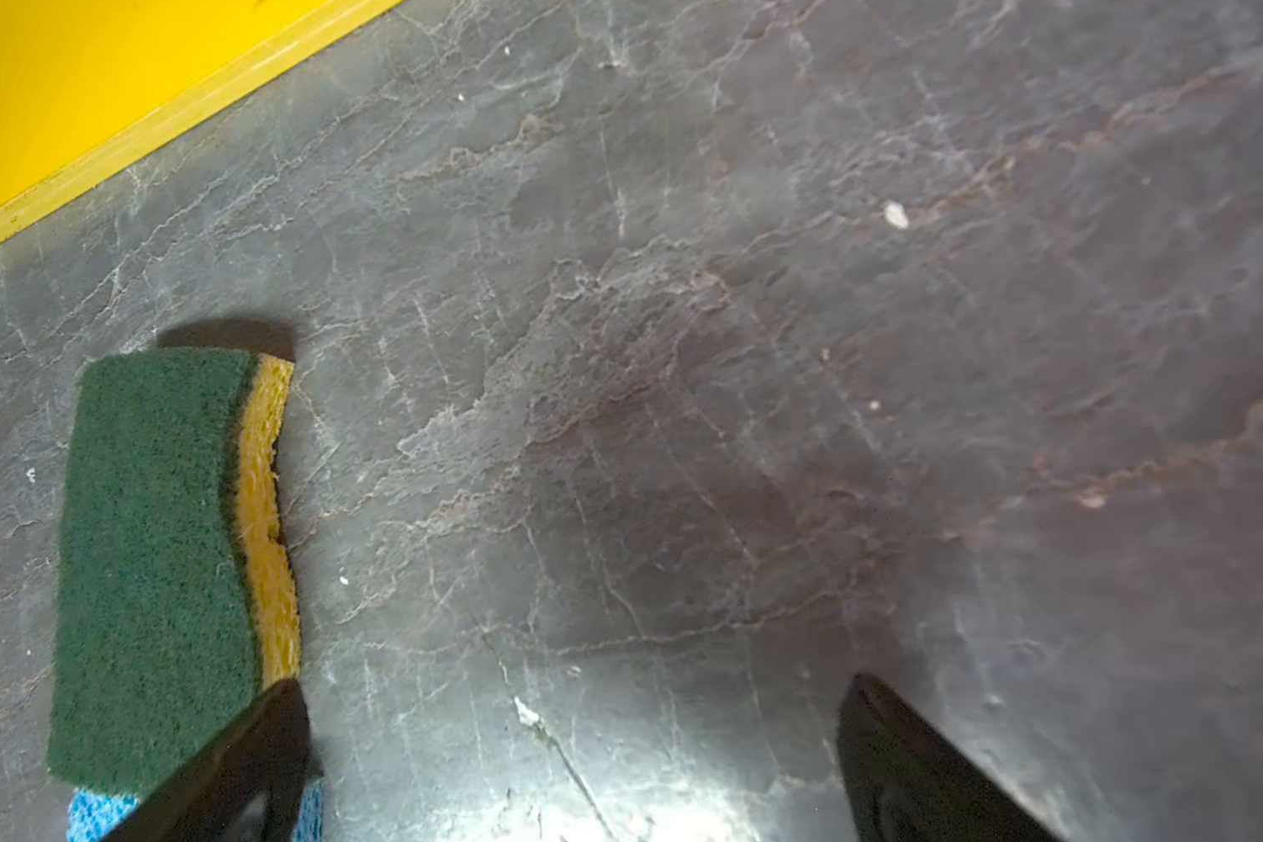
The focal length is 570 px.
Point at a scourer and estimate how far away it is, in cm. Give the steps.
Pixel: (175, 624)
Endpoints: (60, 566), (293, 579)
Span in the image = sqrt((293 - 60)**2 + (579 - 566)**2) = 233 px
True span ~ 6.6 cm
Distance from the camera = focal length * true span / span in the image = 570 * 6.6 / 233 = 16.1 cm
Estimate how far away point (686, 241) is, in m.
0.141
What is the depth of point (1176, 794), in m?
0.100
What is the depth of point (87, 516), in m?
0.163
